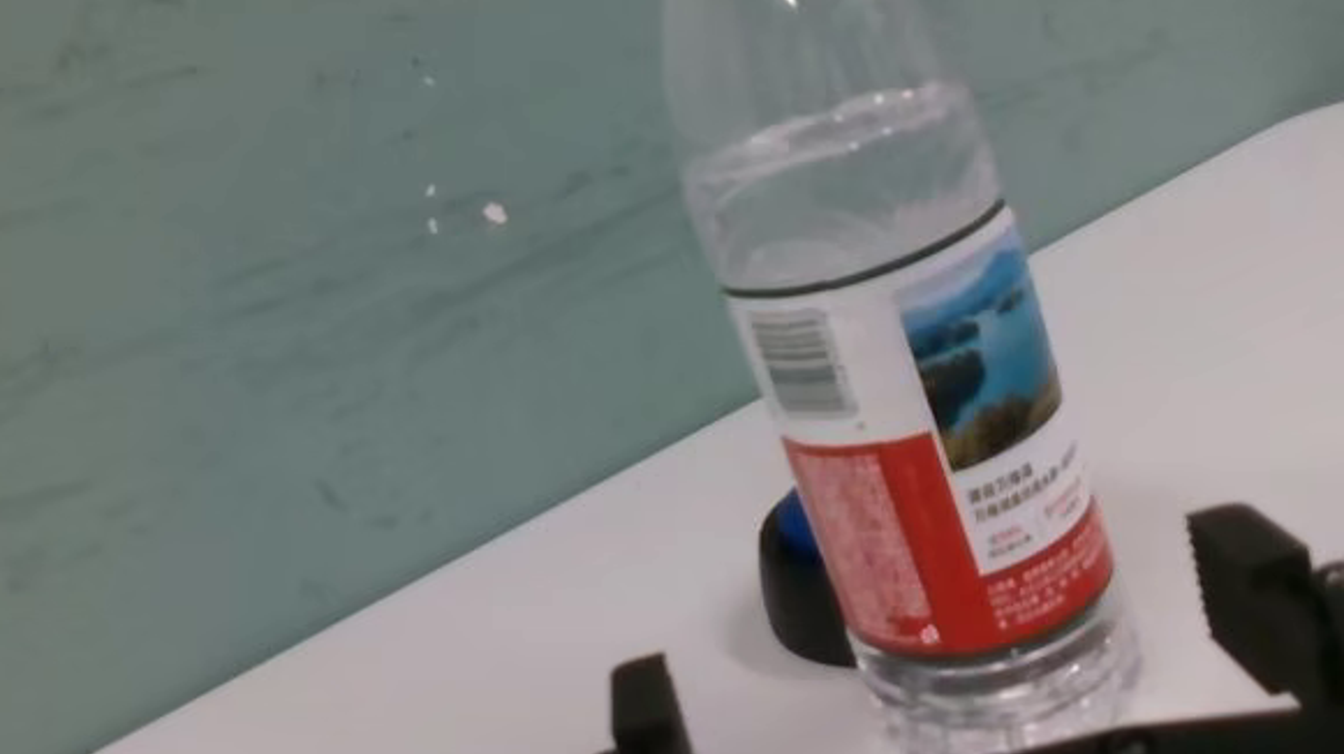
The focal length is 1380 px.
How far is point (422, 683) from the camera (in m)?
0.475
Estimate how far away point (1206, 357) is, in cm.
50.2
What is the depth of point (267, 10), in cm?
51.4
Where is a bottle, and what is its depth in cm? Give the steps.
Pixel: (852, 220)
Edges: (730, 309), (1010, 213)
Size in pixels = √((1010 − 730)² + (309 − 213)²) = 296 px
True size ≈ 6.1 cm
Distance from the camera = focal length × true size ÷ size in pixels = 1380 × 6.1 ÷ 296 = 28.4 cm
